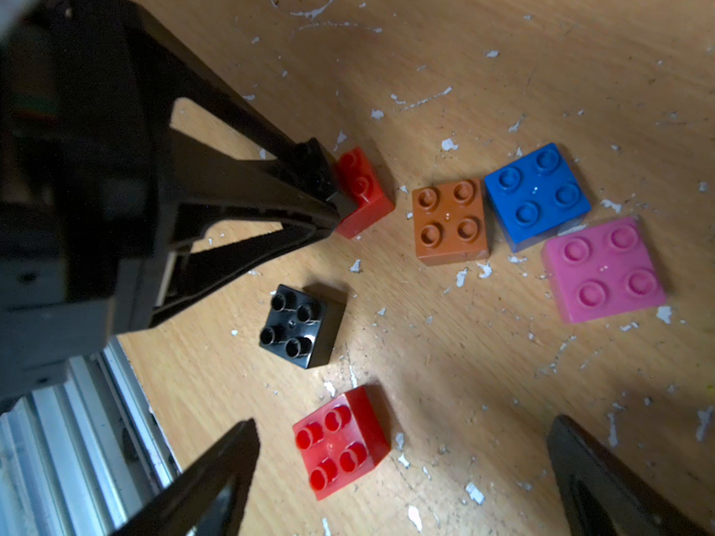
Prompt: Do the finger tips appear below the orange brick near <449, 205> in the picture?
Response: yes

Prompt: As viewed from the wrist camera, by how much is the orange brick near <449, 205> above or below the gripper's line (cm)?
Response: 4.7 up

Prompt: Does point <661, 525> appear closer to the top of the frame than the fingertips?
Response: no

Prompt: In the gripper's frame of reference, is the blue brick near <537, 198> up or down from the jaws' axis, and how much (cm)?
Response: 5.3 up

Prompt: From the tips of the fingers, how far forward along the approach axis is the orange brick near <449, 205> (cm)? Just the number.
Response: 7.0

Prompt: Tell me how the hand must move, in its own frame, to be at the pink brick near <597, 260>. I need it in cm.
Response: 7.5 to the right, 3.7 up, 4.1 forward

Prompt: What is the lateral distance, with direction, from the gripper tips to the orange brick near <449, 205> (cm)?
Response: 2.3 to the right

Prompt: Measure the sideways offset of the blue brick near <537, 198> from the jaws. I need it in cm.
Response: 5.7 to the right

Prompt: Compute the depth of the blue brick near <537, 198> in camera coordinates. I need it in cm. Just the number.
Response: 12.6

